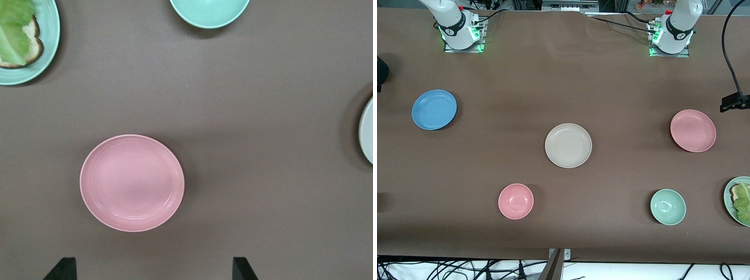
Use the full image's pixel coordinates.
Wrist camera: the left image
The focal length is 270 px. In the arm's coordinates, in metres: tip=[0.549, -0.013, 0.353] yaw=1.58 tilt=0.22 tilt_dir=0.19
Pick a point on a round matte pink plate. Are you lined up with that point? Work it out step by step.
Round matte pink plate: at (132, 182)
Going straight down, the gripper lands at: (158, 141)
Offset right in the picture ≈ -0.056 m
Offset up in the picture ≈ -0.088 m
Picture right, in the arm's axes = (cos(yaw), sin(yaw)) = (cos(1.58), sin(1.58)) = (-0.009, 1.000)
Picture up, in the arm's axes = (-sin(yaw), cos(yaw)) = (-1.000, -0.009)
Move = offset right · picture right + offset up · picture up = -0.056 · (-0.009, 1.000) + (-0.088) · (-1.000, -0.009) = (0.089, -0.055) m
New position = tip + move = (0.549, -0.013) + (0.089, -0.055) = (0.638, -0.068) m
Length of the move = √(0.089² + (-0.055)²) = 0.105 m
Lined up (within 0.02 m)? 0.105 ≥ 0.02, so no
